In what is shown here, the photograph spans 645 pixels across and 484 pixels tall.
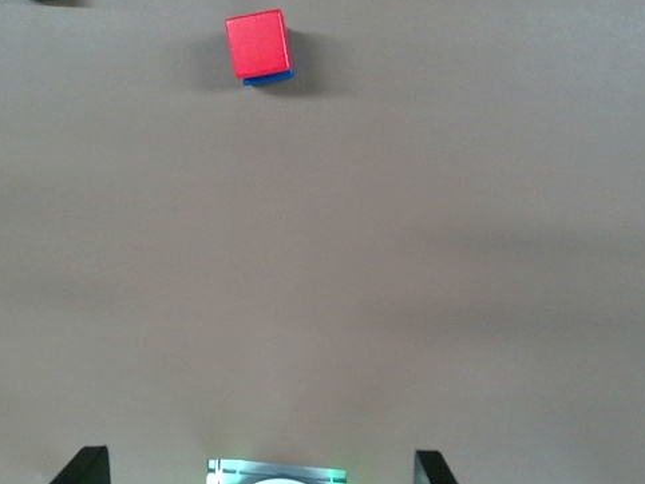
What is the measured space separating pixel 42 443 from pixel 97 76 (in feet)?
1.655

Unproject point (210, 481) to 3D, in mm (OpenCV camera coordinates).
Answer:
(-160, 343, 712)

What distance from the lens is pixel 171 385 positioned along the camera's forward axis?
0.666 meters

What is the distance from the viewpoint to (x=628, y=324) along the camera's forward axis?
64.5 centimetres

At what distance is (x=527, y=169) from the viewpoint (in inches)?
23.12

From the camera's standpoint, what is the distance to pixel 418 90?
561mm

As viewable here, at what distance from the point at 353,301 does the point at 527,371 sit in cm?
24.6

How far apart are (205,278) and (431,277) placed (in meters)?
0.272

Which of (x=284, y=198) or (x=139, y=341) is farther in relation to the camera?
(x=139, y=341)

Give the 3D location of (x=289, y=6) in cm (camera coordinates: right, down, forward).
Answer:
(-3.4, -23.8, 53.6)

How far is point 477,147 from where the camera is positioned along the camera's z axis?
58.0 cm

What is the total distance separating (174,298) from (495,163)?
40.7 centimetres

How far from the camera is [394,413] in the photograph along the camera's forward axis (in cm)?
68.1

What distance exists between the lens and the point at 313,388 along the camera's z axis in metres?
0.668

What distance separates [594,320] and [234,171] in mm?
471

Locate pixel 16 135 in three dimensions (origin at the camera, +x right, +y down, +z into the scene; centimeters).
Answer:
(-34.1, -11.9, 56.9)

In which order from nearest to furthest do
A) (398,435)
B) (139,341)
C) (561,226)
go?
(561,226) → (139,341) → (398,435)

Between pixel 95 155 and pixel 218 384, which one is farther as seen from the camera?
pixel 218 384

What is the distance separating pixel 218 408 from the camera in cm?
67.7

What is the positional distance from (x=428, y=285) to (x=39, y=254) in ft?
1.547

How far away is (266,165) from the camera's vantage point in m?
0.583

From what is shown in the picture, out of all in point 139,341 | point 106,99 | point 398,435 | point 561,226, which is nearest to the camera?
point 106,99
